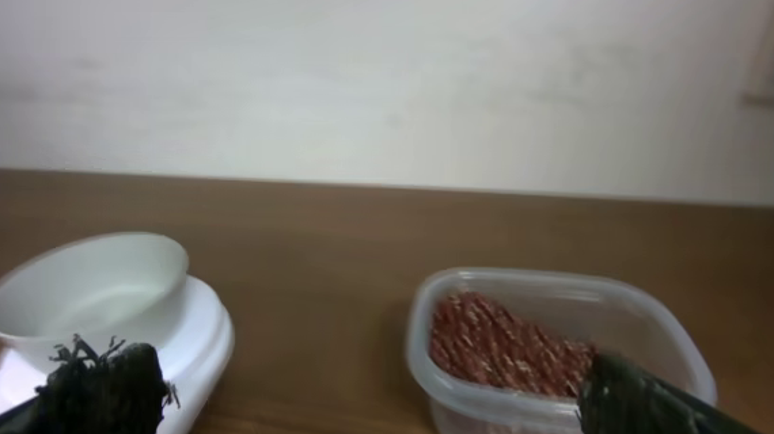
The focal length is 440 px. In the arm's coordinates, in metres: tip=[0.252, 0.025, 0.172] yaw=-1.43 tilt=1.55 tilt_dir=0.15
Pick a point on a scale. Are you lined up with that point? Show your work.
Scale: at (198, 353)
Spot straight below the gripper: below the image
Error right in the image ≈ -0.131 m
Error up in the image ≈ 0.159 m
Image right, in the arm's axes = (cos(yaw), sin(yaw)) = (cos(-1.43), sin(-1.43)) = (0.140, -0.990)
Image up, in the arm's axes = (-sin(yaw), cos(yaw)) = (0.990, 0.140)
Move = error right · image right + error up · image up = -0.131 · (0.140, -0.990) + 0.159 · (0.990, 0.140) = (0.139, 0.152) m
Goal = tip + move = (0.252, 0.025) + (0.139, 0.152) = (0.391, 0.177) m
Length of the move = √(0.139² + 0.152²) = 0.206 m
Lined up (within 0.02 m)? 0.206 ≥ 0.02, so no
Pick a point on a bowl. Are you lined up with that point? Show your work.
Bowl: at (83, 292)
Spot straight below the gripper: below the image
Error right in the image ≈ -0.237 m
Error up in the image ≈ 0.205 m
Image right, in the arm's axes = (cos(yaw), sin(yaw)) = (cos(-1.43), sin(-1.43)) = (0.140, -0.990)
Image up, in the arm's axes = (-sin(yaw), cos(yaw)) = (0.990, 0.140)
Move = error right · image right + error up · image up = -0.237 · (0.140, -0.990) + 0.205 · (0.990, 0.140) = (0.170, 0.263) m
Goal = tip + move = (0.252, 0.025) + (0.170, 0.263) = (0.422, 0.288) m
Length of the move = √(0.170² + 0.263²) = 0.313 m
Lined up (within 0.02 m)? 0.313 ≥ 0.02, so no
